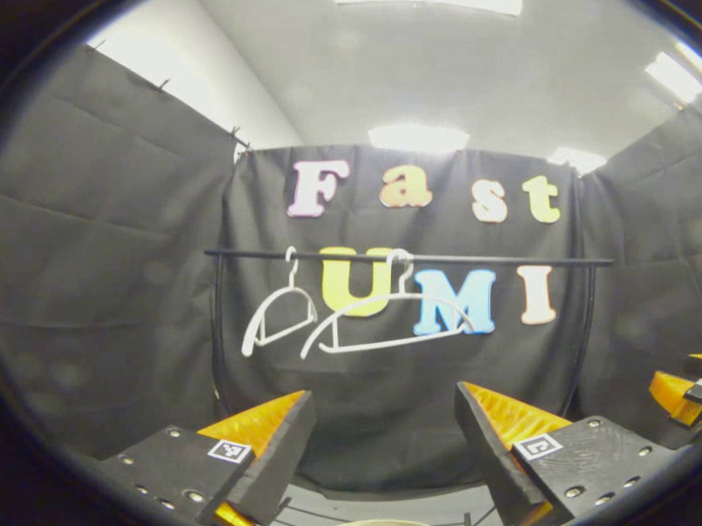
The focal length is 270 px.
Has pixel (528, 249) got more than 2 m of space between it and the camera? (yes/no) Answer: no
Estimate depth: the black rail at (432, 260). (in m) Roughly is fine. Answer: The estimated depth of the black rail at (432, 260) from the camera is 0.52 m.
Estimate depth: pixel (287, 108). (in m) Roughly is fine. Answer: The camera's distance to pixel (287, 108) comes out to 2.53 m.
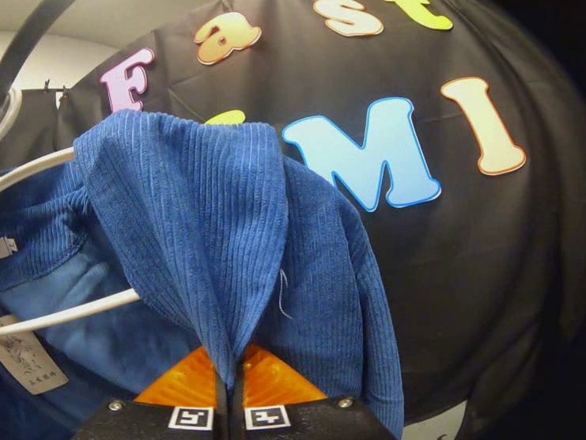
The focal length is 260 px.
Has pixel (277, 47) got more than 0.43 m of space between it and the camera? (yes/no) Answer: yes
Estimate depth: pixel (37, 136). (in m) Roughly is fine. Answer: The estimated depth of pixel (37, 136) from the camera is 0.63 m.
Estimate depth: pixel (217, 354). (in m) Roughly is fine. Answer: The camera's distance to pixel (217, 354) comes out to 0.09 m.
